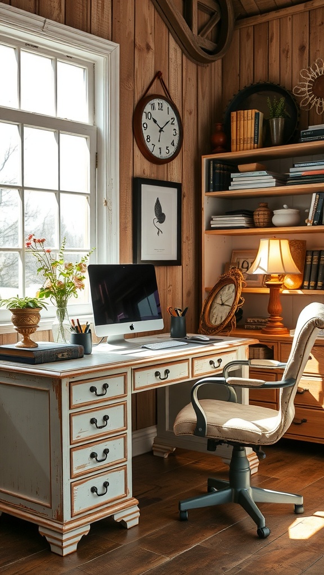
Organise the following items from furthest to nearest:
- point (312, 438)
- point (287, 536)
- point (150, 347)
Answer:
point (312, 438) → point (150, 347) → point (287, 536)

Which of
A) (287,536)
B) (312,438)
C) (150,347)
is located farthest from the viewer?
(312,438)

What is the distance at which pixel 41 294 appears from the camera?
9.87 ft

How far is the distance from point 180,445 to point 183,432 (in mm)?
1081

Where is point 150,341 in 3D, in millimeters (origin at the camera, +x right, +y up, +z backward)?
(-64, -298, -3459)

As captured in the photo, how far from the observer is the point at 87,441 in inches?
102

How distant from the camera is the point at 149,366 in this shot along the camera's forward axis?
290 cm

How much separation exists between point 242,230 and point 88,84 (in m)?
1.35

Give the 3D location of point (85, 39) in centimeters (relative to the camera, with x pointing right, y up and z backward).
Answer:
(-42, 137, -344)

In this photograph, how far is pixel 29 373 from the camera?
8.27ft

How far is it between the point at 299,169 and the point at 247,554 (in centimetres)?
236

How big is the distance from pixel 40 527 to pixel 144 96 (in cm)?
256

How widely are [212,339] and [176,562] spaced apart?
1382 mm

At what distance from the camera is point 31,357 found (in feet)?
8.63

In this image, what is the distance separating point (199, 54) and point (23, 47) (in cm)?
142

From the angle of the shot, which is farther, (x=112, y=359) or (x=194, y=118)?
(x=194, y=118)

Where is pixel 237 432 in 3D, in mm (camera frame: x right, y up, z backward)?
(324, -622, -2668)

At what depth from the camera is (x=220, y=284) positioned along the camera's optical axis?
13.3ft

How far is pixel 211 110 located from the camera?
449cm

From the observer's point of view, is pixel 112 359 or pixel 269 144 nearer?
pixel 112 359

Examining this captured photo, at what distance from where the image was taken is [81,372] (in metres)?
2.50

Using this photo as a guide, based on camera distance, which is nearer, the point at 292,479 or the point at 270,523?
the point at 270,523

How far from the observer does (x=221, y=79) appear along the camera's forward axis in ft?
15.0
